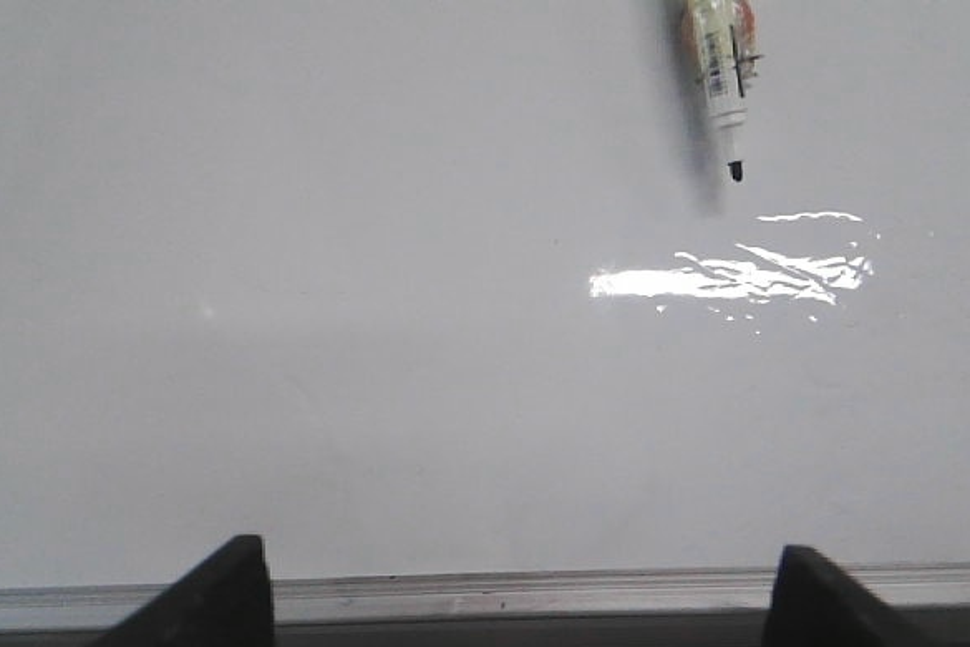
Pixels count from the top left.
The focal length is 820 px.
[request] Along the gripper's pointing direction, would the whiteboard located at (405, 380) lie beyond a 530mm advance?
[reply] no
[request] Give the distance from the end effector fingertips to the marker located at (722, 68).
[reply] About 0.262m.
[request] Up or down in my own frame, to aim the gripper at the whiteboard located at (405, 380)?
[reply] Go down.
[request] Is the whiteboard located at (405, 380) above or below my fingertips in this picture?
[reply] In the picture, the whiteboard located at (405, 380) is above the fingertips.
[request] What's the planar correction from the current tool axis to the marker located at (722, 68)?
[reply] It's 0.081m to the right and 0.068m up.
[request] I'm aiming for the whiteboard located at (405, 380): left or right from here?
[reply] For the whiteboard located at (405, 380), it's left.
